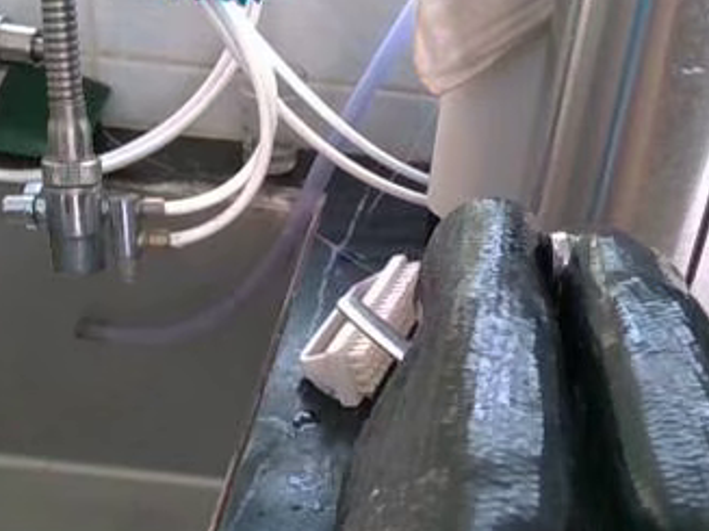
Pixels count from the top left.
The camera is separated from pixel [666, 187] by 26.6 centimeters.
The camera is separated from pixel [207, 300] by 53.4 centimeters.
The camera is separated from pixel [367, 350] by 34.5 centimeters.
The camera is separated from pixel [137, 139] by 50.8 centimeters.
